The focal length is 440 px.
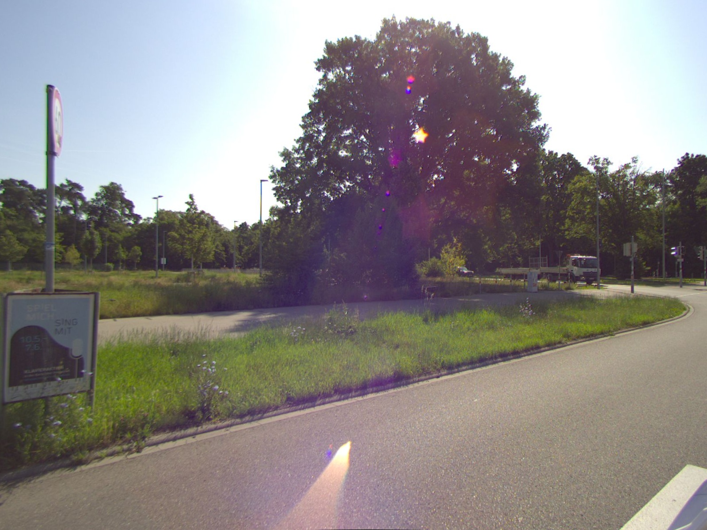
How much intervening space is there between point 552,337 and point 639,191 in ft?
172

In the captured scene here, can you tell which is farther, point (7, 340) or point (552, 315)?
point (552, 315)

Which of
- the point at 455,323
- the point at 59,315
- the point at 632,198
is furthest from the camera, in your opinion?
the point at 632,198

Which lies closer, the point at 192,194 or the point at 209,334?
the point at 209,334

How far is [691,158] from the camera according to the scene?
75311 mm

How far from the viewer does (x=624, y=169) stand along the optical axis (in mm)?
50135

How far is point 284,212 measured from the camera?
31286 mm

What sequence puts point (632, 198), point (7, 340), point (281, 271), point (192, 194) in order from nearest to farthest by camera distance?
point (7, 340) < point (281, 271) < point (192, 194) < point (632, 198)

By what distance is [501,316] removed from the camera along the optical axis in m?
10.6

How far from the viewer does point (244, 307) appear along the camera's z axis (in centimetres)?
1360

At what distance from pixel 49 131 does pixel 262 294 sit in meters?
10.9

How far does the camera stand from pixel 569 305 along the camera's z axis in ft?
42.8

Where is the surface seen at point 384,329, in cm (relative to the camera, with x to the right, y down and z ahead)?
(62, 122, 870)

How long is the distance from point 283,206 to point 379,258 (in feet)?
52.2

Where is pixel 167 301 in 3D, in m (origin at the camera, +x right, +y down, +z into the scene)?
(-5.29, 1.01, 12.69)

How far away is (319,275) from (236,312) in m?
4.05

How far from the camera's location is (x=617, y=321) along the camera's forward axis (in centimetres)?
1102

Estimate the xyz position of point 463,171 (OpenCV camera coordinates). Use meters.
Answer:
(8.48, -6.98, 33.55)

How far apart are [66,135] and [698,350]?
993cm

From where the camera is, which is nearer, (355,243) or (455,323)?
(455,323)

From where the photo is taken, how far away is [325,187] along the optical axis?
31.4 m

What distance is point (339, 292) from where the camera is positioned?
53.0 ft

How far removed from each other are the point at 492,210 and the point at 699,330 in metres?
26.8
